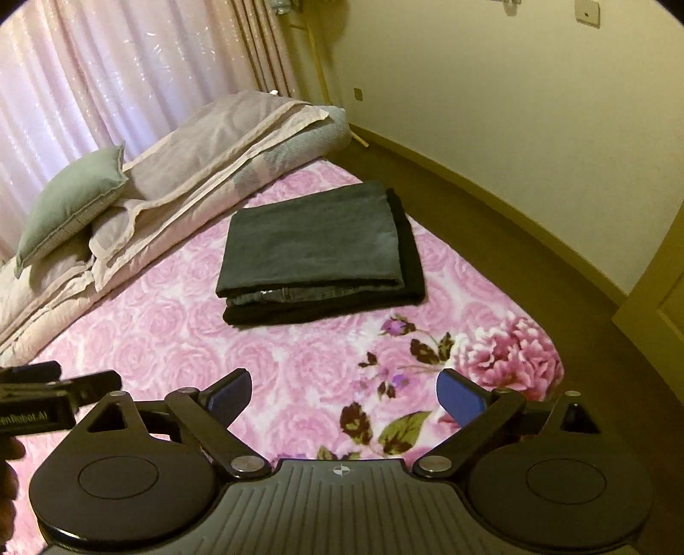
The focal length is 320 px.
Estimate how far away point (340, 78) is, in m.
1.872
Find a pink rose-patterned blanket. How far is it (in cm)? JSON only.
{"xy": [299, 362], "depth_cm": 52.9}
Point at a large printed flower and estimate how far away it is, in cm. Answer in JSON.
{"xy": [508, 354], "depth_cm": 46.5}
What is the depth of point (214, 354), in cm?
57.2
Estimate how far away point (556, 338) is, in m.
1.104
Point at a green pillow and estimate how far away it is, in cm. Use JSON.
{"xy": [72, 200], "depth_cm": 60.8}
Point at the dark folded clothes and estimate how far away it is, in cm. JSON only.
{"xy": [316, 252], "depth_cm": 63.8}
